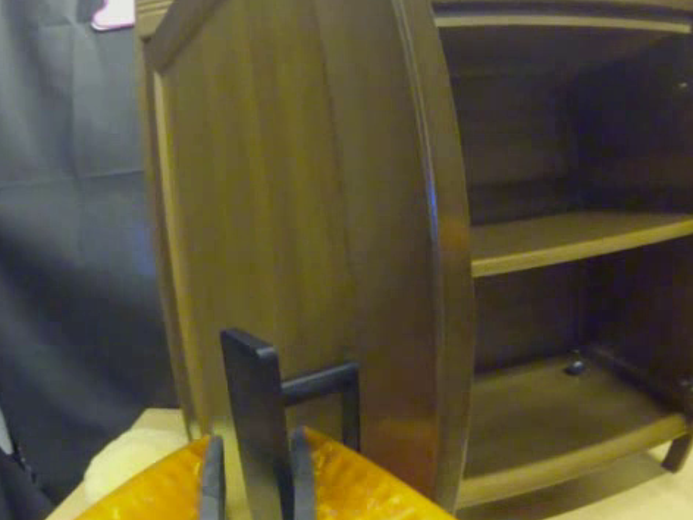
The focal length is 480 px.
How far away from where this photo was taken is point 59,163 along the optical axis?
0.85 meters

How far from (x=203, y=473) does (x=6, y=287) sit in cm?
100.0

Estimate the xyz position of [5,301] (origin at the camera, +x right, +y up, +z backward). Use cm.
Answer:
(-73.4, -13.2, -83.2)

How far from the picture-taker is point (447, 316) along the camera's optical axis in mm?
122

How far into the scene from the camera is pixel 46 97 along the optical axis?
84.4 cm

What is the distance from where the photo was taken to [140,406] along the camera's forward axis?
37.63 inches

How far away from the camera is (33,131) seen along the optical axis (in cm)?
83.1

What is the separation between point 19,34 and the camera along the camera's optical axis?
822mm

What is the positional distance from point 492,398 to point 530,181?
0.38 metres

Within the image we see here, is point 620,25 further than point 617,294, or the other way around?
point 617,294

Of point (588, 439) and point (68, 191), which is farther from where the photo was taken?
point (68, 191)

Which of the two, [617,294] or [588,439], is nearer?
[588,439]

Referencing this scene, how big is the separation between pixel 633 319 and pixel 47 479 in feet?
4.47

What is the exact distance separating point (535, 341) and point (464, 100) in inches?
18.51

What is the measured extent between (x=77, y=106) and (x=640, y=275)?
1.14 m

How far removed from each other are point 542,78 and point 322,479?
773mm

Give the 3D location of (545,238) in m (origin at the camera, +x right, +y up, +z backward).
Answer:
(0.211, 0.019, -0.465)

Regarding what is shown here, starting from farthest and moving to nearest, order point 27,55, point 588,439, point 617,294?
1. point 27,55
2. point 617,294
3. point 588,439

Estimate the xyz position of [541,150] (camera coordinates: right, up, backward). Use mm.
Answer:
(328, 189, -710)

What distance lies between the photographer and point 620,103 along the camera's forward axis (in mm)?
553

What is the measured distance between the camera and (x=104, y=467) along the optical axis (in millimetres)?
481

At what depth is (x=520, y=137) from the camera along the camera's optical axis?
27.48 inches

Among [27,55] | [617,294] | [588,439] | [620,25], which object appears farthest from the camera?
[27,55]
